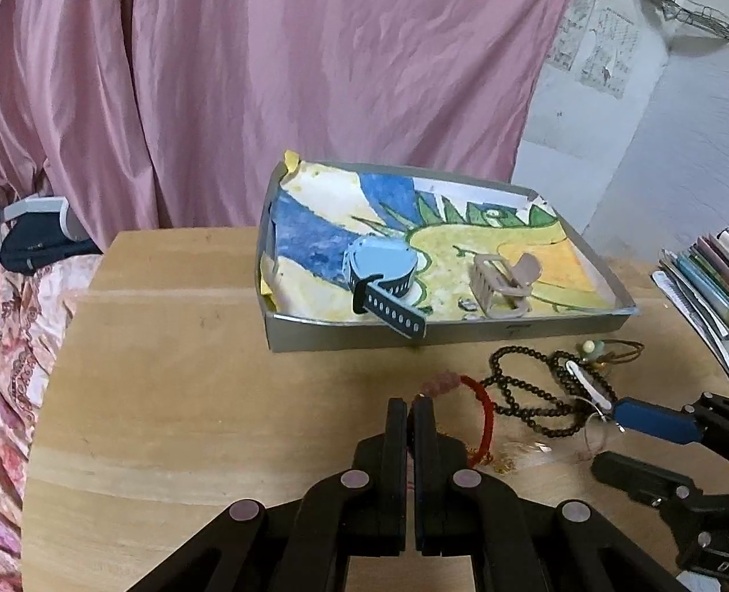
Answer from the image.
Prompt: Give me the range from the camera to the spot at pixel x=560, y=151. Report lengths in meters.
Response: 0.913

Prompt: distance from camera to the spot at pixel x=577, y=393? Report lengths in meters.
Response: 0.241

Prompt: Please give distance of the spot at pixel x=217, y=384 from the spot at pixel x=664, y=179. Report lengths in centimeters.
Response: 123.8

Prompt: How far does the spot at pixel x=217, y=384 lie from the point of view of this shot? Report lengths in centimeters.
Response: 21.1

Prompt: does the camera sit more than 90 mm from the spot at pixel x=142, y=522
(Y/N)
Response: Y.

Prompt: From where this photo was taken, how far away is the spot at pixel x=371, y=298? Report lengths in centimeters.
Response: 22.2

